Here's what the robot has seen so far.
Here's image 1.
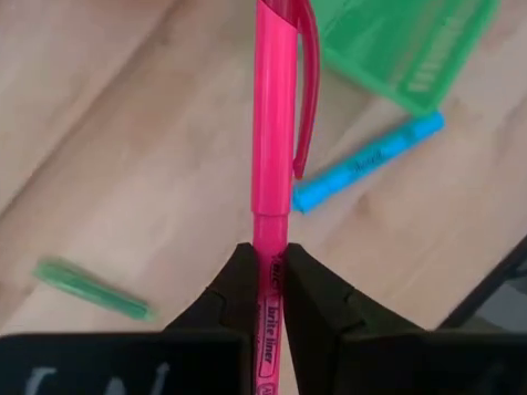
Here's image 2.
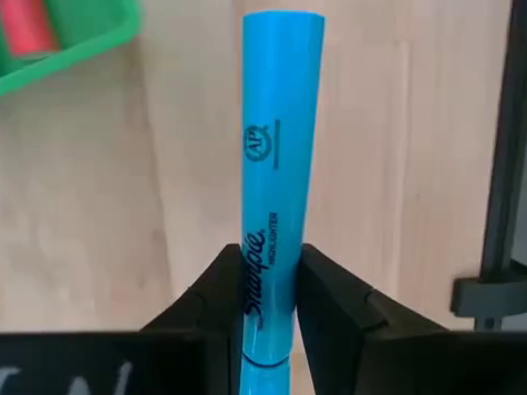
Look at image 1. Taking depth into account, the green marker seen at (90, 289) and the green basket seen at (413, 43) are 27.1 cm apart.
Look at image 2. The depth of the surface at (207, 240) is 20.2 cm.
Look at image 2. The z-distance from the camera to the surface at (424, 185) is 22.3 cm.
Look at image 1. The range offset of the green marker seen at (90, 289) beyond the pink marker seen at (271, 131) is 14.5 cm.
